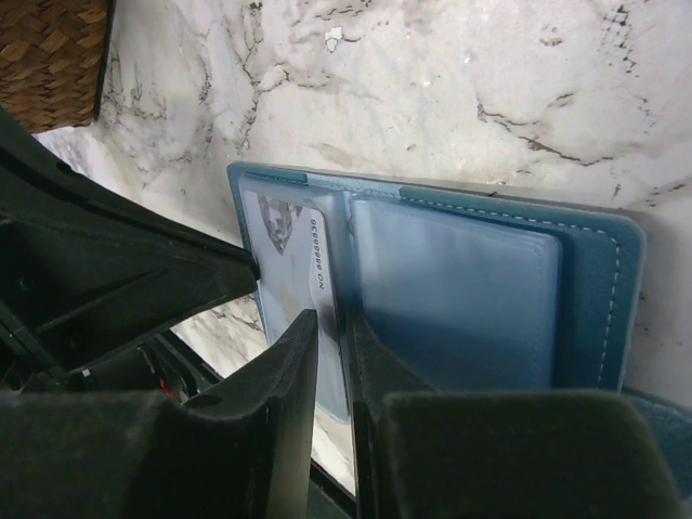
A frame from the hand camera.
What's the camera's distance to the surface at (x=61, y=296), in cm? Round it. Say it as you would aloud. Sixteen centimetres.
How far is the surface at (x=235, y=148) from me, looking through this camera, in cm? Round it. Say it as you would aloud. Eighteen centimetres.
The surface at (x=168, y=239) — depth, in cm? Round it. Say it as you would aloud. Sixteen centimetres.
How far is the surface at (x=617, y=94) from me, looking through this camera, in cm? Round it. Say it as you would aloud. Seven centimetres.
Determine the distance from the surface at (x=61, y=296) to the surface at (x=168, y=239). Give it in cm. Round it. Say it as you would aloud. Four centimetres.
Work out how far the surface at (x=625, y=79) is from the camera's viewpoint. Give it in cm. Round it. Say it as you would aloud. Seven centimetres.
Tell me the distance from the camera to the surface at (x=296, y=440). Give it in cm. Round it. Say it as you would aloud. Nine centimetres.
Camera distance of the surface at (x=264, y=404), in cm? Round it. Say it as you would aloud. Seven centimetres.
